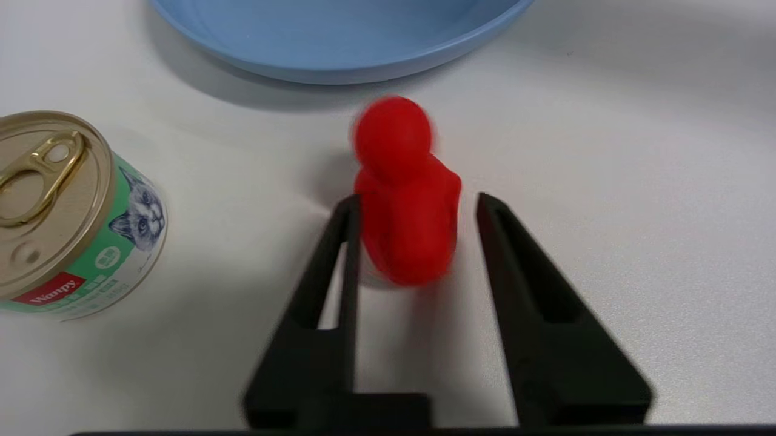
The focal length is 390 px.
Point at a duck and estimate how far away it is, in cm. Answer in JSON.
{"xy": [403, 200], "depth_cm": 11.0}
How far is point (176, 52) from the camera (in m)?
0.189
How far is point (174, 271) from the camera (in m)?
0.144
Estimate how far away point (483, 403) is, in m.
0.120
